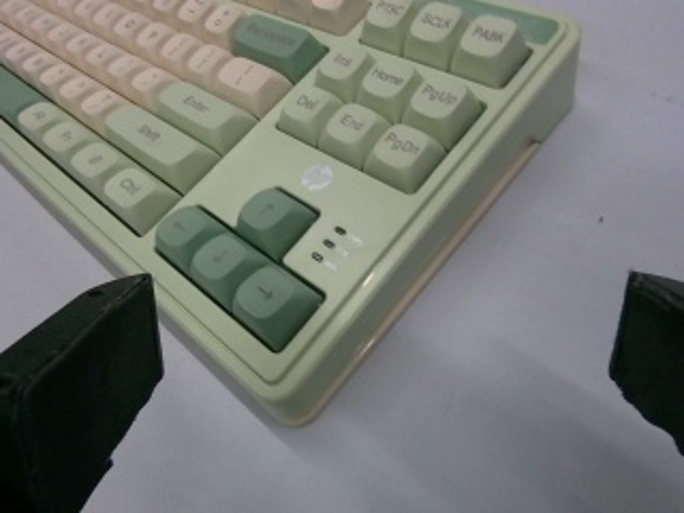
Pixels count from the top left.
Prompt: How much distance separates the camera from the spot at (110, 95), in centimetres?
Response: About 18.0 centimetres.

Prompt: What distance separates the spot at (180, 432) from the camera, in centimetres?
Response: About 13.4 centimetres.

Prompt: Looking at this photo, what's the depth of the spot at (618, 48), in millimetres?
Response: About 186 millimetres.

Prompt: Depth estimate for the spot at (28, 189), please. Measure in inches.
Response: About 8.1 inches.

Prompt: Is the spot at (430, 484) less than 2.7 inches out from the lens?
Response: No.

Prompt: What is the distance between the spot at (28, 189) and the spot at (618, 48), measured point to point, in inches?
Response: About 10.1 inches.

